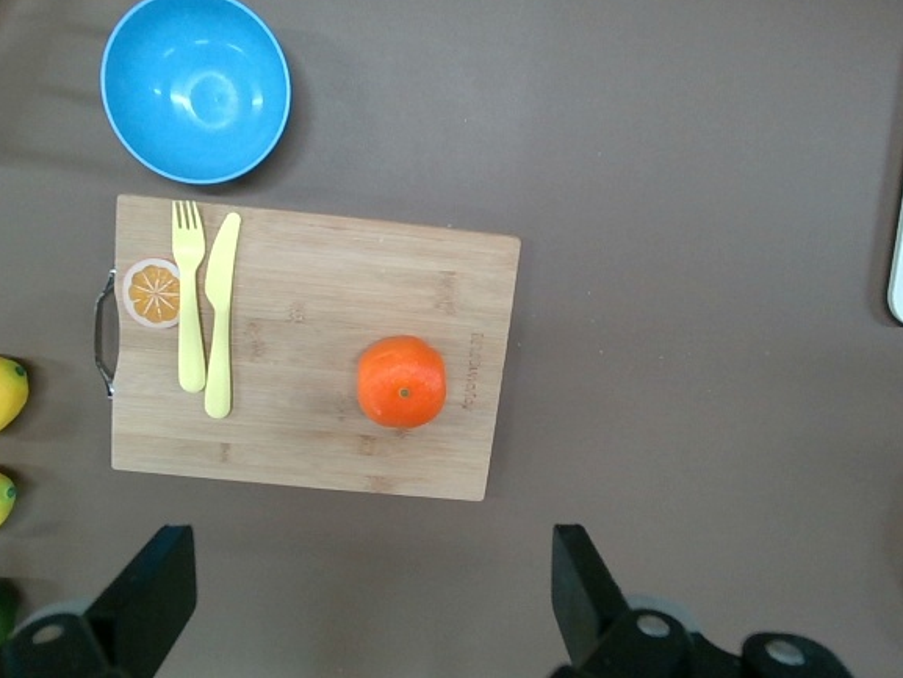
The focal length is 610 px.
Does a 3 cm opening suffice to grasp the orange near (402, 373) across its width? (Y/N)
N
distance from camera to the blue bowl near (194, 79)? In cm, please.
approximately 46.8 cm
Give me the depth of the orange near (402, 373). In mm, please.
approximately 461 mm
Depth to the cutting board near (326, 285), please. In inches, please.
approximately 19.8 in
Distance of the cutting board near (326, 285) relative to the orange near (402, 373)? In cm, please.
approximately 10.3 cm
